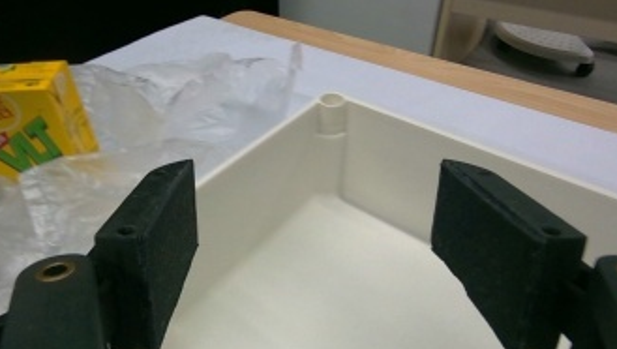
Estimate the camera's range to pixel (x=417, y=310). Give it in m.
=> 0.246 m
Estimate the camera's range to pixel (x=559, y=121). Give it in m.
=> 0.396 m
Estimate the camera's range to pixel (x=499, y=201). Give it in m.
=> 0.084 m
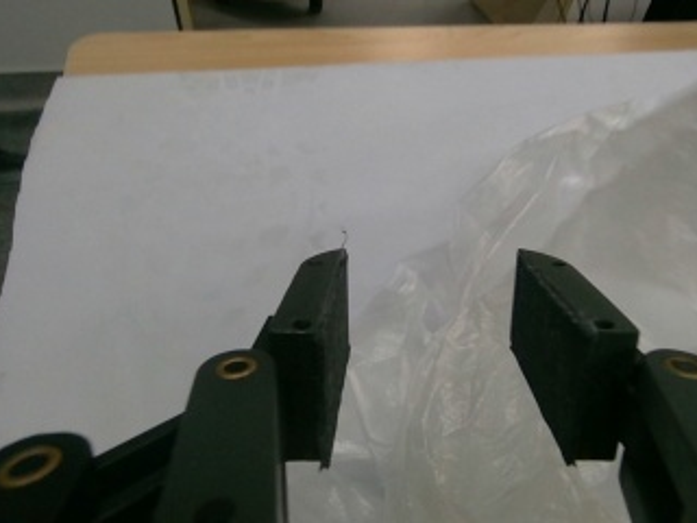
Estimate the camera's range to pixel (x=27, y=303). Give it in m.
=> 0.197 m
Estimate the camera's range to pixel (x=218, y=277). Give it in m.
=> 0.210 m
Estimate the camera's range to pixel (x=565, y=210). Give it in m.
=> 0.243 m
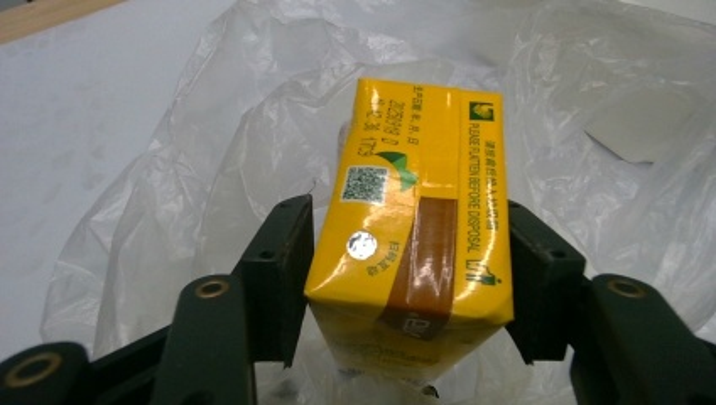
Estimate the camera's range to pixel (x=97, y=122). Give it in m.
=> 0.244 m
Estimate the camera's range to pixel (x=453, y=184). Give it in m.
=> 0.083 m
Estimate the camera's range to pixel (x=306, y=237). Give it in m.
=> 0.088 m
